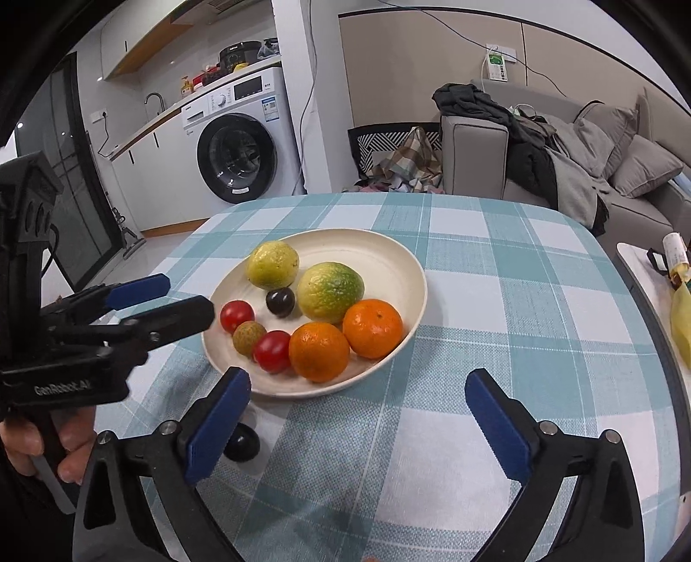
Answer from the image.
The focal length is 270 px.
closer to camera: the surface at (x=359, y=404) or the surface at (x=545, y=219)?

the surface at (x=359, y=404)

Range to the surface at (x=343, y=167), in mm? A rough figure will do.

The surface at (x=343, y=167) sits about 1256 millimetres away.

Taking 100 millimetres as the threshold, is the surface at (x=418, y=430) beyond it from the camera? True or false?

true

